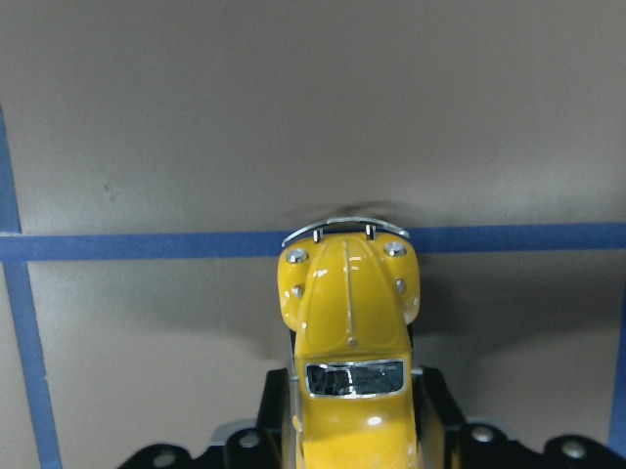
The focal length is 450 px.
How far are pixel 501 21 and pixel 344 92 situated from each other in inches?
2.27

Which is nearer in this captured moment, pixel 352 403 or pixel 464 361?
pixel 352 403

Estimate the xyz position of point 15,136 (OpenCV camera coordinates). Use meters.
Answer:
(-0.113, -0.038, 0.169)

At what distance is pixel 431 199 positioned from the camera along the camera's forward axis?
0.551 feet

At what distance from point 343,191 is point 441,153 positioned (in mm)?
38

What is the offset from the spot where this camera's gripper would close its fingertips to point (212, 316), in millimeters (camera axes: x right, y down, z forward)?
(-53, -26, 21)

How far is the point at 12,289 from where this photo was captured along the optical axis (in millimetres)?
182

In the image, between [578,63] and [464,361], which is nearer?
[578,63]

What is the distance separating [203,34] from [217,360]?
12.4 centimetres

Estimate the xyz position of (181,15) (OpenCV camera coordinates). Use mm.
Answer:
(-47, -77, 158)

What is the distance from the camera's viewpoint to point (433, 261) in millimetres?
173

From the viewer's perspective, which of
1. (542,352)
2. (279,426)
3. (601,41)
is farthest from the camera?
(542,352)

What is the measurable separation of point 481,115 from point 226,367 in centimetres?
13.8

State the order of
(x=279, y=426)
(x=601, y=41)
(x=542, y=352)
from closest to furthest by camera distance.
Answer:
1. (x=279, y=426)
2. (x=601, y=41)
3. (x=542, y=352)

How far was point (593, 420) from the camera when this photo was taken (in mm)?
184

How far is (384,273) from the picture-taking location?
143 millimetres

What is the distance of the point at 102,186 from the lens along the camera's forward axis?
172 mm

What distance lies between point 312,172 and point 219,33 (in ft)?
0.191

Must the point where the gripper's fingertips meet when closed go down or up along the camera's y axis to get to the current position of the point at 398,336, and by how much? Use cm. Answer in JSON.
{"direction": "up", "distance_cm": 2.7}

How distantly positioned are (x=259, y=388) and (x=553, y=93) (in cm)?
15.7

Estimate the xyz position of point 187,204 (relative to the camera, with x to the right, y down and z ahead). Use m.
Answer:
(-0.049, -0.012, 0.172)

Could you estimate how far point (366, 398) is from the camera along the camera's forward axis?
0.443 feet

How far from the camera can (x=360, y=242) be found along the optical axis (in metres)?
0.146

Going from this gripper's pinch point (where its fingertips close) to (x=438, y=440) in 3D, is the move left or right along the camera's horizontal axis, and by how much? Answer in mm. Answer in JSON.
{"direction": "right", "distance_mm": 19}

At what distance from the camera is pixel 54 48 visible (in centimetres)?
16.2

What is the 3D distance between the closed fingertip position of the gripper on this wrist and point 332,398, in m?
0.027

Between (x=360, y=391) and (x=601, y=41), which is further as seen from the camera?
(x=601, y=41)
